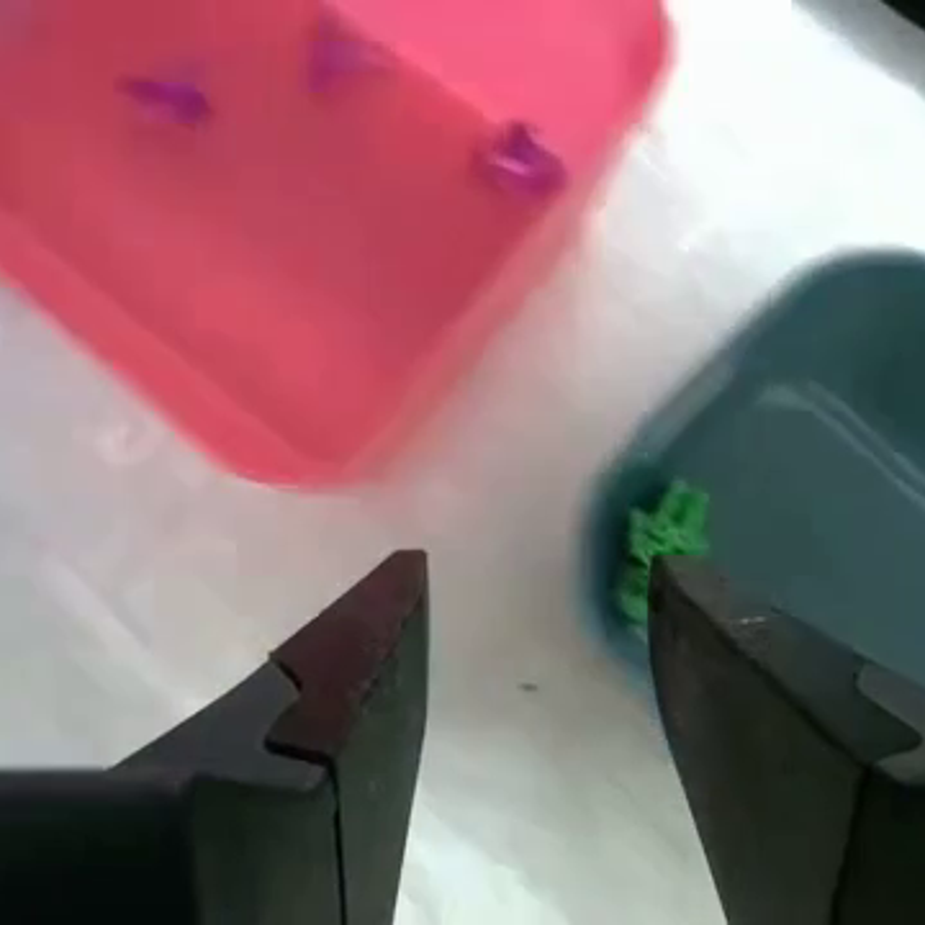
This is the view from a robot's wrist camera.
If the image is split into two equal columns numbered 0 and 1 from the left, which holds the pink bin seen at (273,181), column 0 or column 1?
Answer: column 0
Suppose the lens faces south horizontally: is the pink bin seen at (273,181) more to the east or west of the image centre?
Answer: east
